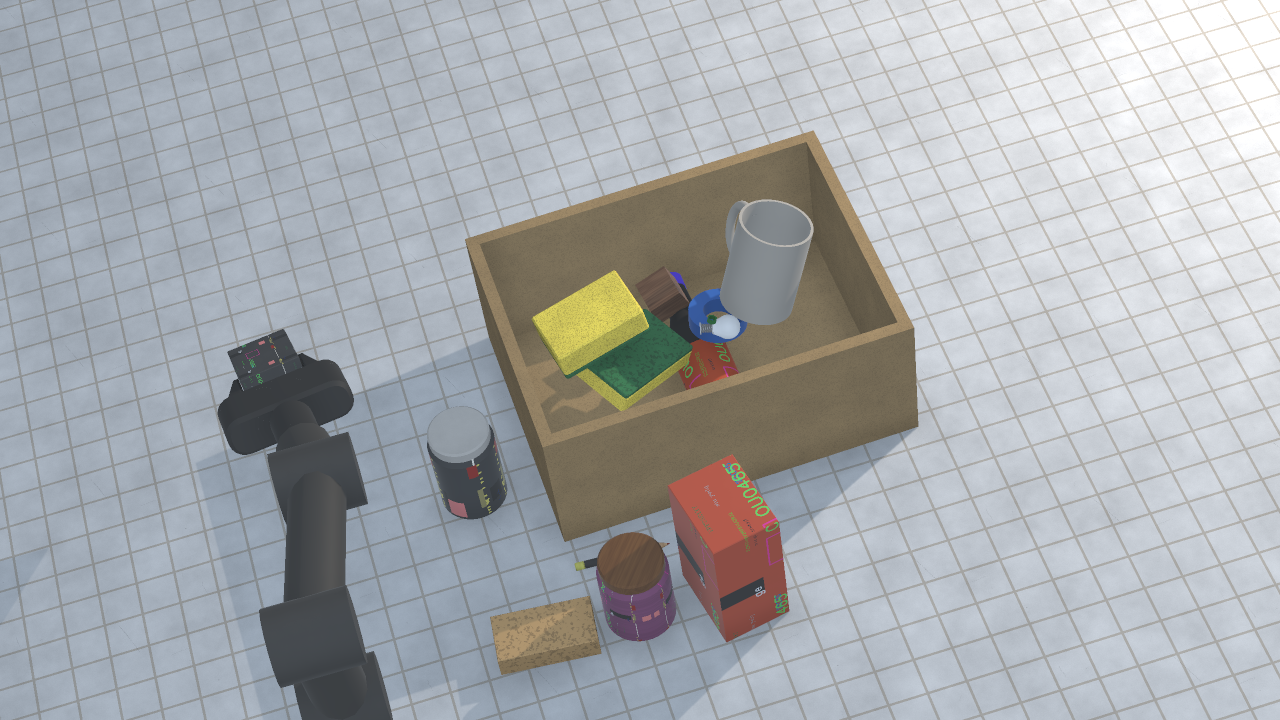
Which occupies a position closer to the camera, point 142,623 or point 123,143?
point 142,623

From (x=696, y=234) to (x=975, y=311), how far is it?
0.321 m

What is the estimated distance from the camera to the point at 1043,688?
260.0cm

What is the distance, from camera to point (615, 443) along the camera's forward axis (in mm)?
2671

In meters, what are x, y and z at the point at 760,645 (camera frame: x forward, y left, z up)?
(2.666, -0.123, -0.291)

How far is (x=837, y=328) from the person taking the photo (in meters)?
2.906

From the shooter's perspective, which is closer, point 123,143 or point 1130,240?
point 1130,240

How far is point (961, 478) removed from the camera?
276.7cm

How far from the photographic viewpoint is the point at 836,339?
289.6cm

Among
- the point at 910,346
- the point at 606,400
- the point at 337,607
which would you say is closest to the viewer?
the point at 337,607

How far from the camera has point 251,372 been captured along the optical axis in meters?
2.710

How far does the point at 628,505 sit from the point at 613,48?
2.319 feet

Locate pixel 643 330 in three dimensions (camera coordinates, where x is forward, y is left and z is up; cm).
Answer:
(276.0, -0.4, 3.1)

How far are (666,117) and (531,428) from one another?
22.48 inches

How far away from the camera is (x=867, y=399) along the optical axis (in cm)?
274.9

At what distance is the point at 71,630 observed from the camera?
9.088 ft

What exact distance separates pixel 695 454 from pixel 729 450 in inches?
1.51
